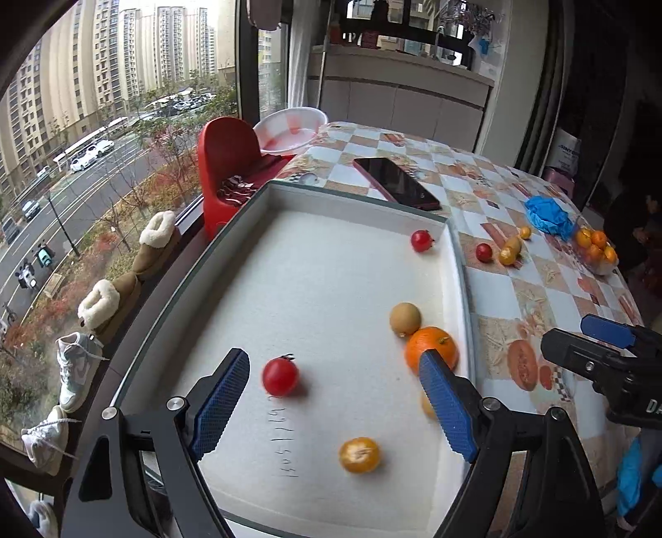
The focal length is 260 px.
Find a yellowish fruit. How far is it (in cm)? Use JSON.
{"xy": [405, 316], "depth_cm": 17.1}
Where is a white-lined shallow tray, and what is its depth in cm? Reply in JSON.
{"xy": [306, 275], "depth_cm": 22.1}
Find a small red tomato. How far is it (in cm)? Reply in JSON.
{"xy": [279, 374], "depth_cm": 13.8}
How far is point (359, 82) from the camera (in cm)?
120.1
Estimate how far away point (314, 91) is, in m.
1.269
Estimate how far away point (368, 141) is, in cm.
50.4
